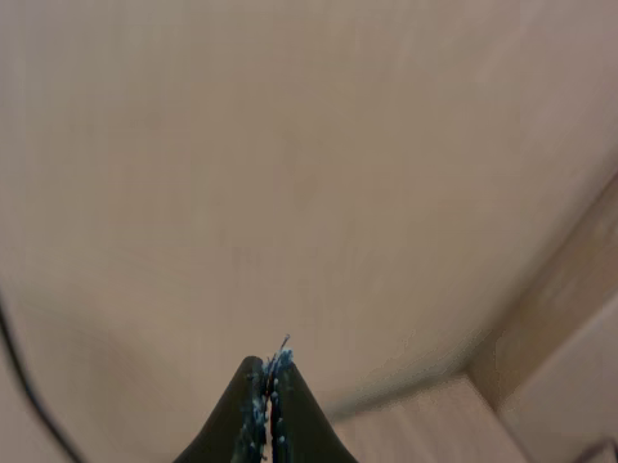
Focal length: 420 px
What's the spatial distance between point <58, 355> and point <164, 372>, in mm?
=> about 86 millimetres
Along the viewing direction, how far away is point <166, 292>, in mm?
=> about 269 millimetres
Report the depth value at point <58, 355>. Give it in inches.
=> about 10.3 inches
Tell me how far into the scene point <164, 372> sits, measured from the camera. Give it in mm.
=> about 325 millimetres
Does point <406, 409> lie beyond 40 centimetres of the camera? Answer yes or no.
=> yes
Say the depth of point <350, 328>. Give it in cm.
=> about 40.3 centimetres
